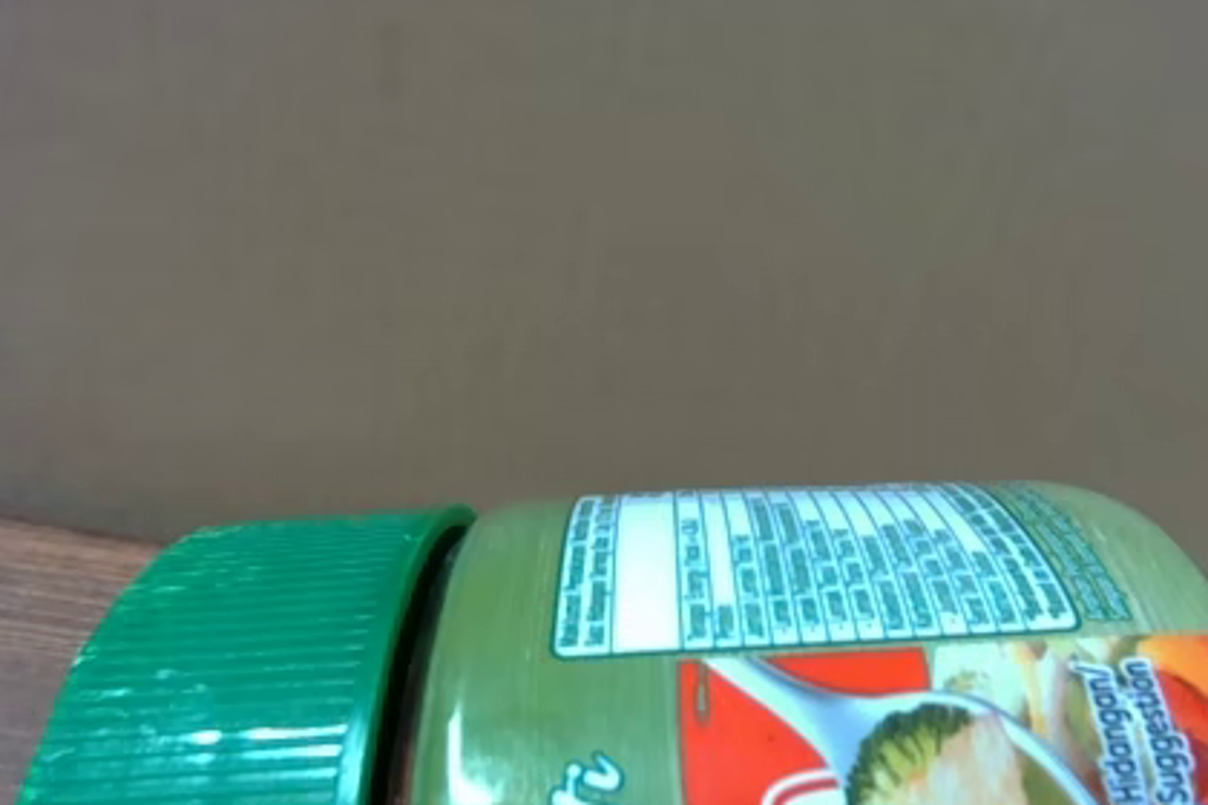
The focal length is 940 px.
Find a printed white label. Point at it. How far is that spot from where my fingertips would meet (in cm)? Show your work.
Where the fingertips would meet: at (714, 777), depth ≈ 9.5 cm
Printed white label: at (878, 562), depth ≈ 7.5 cm
Ahead = object depth - fingertip depth = 7.5 - 9.5 = -2.0 cm
Right of the fingertips ≈ 1.3 cm
Down from the fingertips ≈ -2.5 cm
Distance = √(ahead² + right² + down²) = √((-2.0)² + 1.3² + (-2.5)²) = 3.5 cm
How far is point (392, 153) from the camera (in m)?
0.217
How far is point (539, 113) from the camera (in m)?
0.211
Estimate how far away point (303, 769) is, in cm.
6.2
